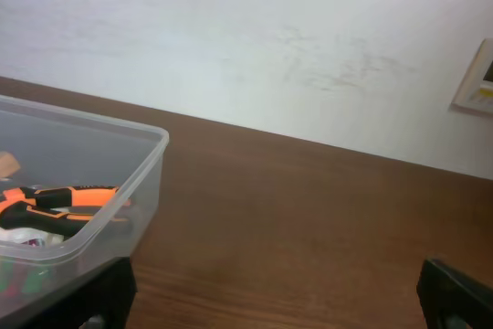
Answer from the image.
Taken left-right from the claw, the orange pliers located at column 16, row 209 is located 8.3 inches to the left.
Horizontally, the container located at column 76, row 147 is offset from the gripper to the left.
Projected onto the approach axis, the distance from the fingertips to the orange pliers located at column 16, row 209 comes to 5.1 inches.
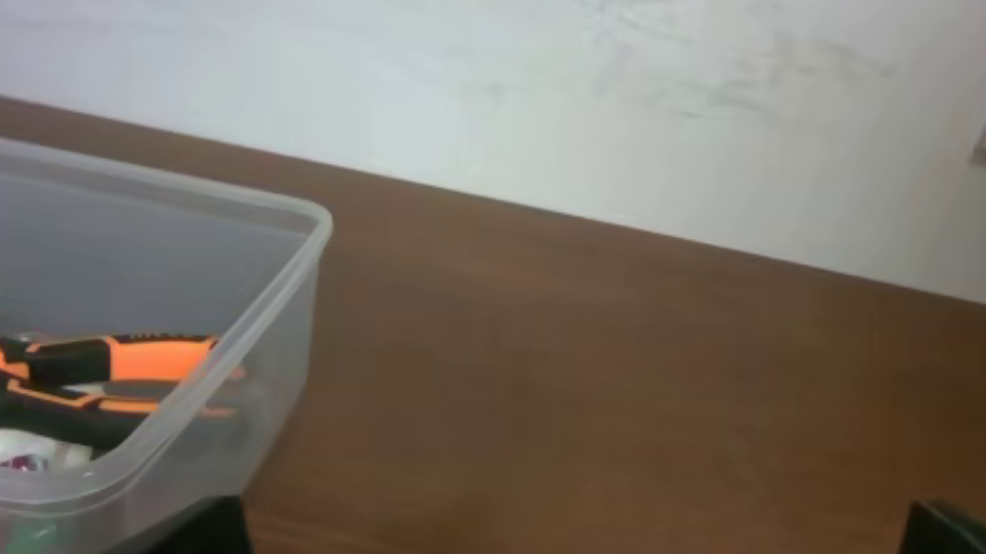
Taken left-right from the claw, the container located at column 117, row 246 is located 8.8 inches to the left.
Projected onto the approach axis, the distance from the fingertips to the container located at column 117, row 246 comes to 9.2 inches.
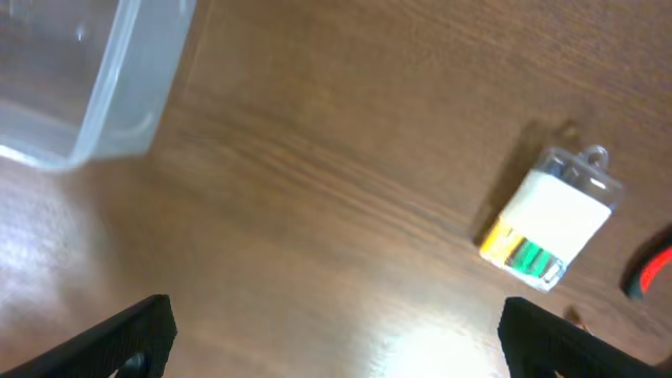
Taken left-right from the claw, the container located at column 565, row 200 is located 7.3 inches to the right.
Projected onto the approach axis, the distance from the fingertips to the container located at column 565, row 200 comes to 6.8 inches.
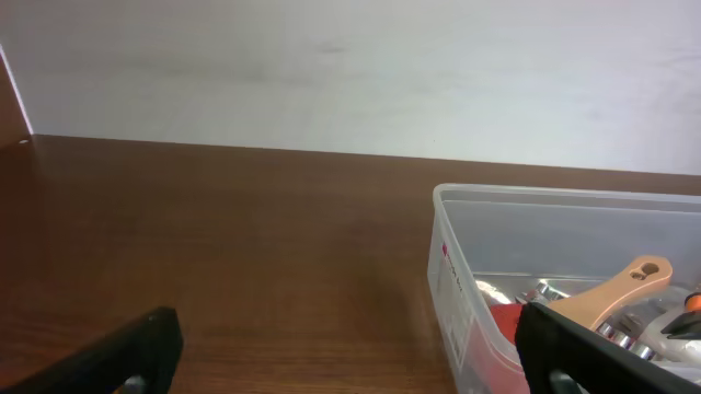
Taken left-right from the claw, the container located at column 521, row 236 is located 6.7 inches to the right.
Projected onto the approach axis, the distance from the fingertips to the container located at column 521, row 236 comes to 8.8 inches.
